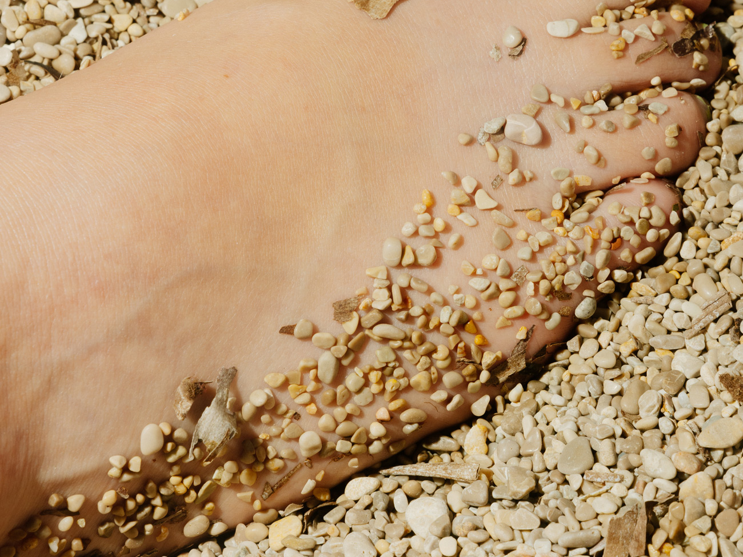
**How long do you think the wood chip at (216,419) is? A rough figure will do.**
About 2 centimeters

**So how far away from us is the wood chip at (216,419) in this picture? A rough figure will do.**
About 25 centimeters

